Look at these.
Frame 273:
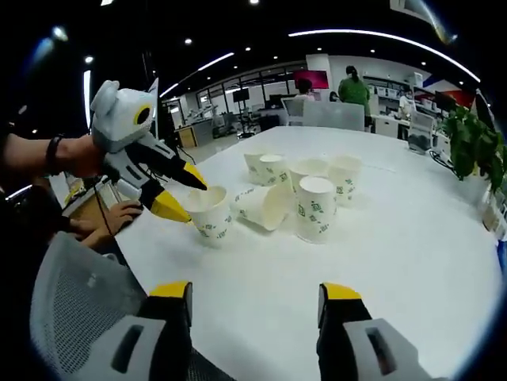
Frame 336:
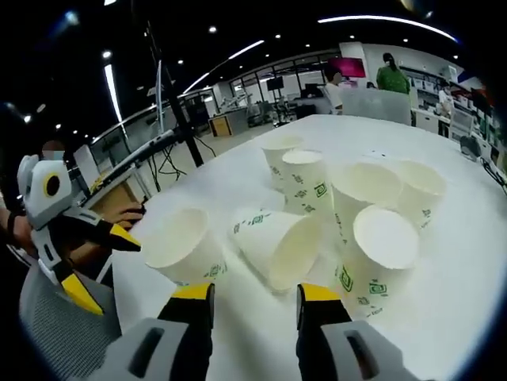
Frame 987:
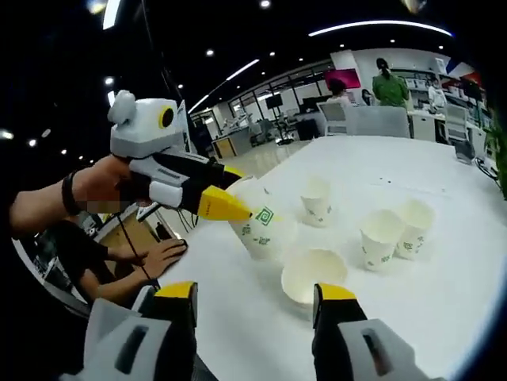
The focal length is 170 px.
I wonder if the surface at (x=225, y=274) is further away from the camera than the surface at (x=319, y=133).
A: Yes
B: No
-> B: No
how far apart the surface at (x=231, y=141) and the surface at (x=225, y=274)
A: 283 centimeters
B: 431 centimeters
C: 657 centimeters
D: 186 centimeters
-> B: 431 centimeters
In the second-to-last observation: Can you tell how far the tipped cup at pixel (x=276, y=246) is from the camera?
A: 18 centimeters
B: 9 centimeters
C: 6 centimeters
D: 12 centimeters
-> D: 12 centimeters
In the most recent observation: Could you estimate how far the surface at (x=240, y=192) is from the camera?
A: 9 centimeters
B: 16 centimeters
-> B: 16 centimeters
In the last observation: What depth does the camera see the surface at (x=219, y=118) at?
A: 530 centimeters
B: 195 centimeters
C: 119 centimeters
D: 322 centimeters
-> A: 530 centimeters
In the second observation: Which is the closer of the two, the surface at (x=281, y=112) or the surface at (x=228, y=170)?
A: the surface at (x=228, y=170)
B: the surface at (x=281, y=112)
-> A: the surface at (x=228, y=170)
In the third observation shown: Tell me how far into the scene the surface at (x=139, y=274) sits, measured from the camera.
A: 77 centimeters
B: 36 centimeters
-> B: 36 centimeters
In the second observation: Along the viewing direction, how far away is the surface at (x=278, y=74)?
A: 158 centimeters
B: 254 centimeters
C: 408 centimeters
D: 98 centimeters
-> C: 408 centimeters
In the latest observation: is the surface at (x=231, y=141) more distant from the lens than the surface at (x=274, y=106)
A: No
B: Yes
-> B: Yes
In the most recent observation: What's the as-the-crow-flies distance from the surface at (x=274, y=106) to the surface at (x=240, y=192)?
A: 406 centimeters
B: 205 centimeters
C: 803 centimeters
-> A: 406 centimeters
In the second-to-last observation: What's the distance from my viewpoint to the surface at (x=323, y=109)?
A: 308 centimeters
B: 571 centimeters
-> A: 308 centimeters
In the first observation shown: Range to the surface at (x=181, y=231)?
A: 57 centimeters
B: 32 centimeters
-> B: 32 centimeters
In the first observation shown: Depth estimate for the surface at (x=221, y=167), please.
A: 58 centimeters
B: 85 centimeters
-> A: 58 centimeters
